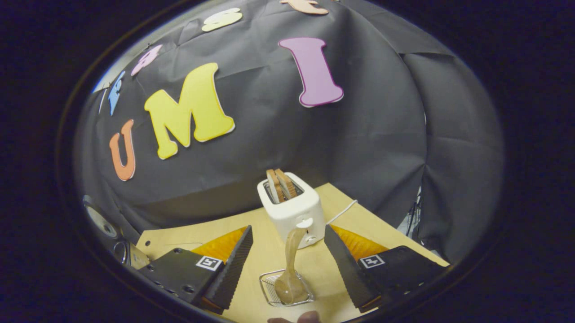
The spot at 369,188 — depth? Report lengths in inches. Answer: ~22.8 inches
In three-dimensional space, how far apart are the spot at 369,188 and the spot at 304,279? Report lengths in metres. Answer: ~0.507 metres
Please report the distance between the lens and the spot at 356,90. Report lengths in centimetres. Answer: ~41.0 centimetres
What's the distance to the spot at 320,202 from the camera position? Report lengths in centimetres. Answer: ~31.6 centimetres
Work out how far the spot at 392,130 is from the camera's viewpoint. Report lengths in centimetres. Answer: ~44.1 centimetres
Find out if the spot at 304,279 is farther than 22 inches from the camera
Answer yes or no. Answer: no
